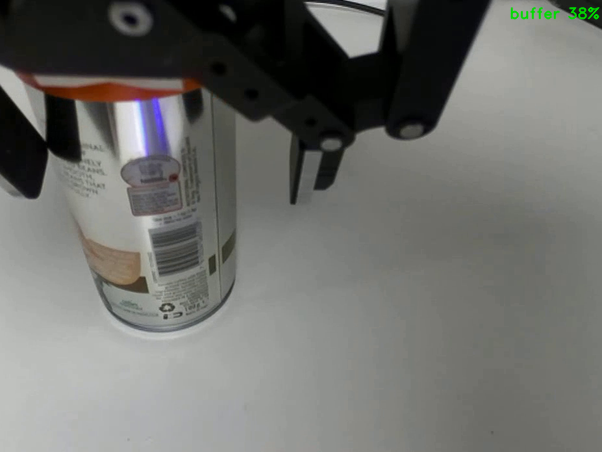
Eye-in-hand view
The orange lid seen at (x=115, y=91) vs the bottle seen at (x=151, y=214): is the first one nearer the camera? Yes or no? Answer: yes
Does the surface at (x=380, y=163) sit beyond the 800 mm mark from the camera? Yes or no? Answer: no
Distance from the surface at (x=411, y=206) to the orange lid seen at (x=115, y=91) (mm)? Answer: 220 mm
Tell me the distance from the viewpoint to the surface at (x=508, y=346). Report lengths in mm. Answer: 229 mm
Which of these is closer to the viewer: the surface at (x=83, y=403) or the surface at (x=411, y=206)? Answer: the surface at (x=83, y=403)
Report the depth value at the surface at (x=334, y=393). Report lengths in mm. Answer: 199 mm
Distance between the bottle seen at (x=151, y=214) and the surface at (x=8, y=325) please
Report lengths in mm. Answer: 112 mm
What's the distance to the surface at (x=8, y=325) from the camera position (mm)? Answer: 205 mm
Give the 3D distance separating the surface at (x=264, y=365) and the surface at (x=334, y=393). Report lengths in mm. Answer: 34 mm
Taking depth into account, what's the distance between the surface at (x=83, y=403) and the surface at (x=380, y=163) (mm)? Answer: 247 mm
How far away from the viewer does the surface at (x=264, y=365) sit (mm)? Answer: 206 mm
